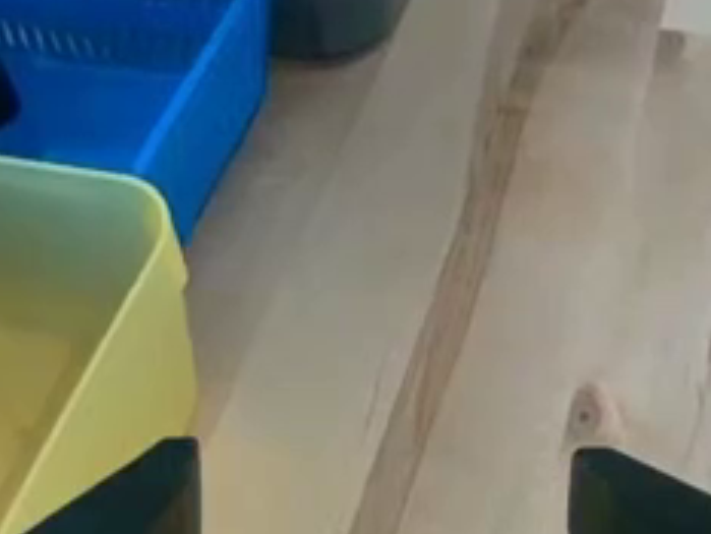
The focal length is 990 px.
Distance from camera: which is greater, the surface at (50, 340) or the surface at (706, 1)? It would be the surface at (706, 1).
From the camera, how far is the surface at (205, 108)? 28.0 centimetres.
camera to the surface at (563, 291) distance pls It's about 27.9 centimetres away.
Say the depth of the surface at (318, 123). Around 33.3 centimetres.
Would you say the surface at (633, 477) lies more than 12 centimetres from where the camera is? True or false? false
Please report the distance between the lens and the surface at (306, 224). Roughly 30.6 centimetres.
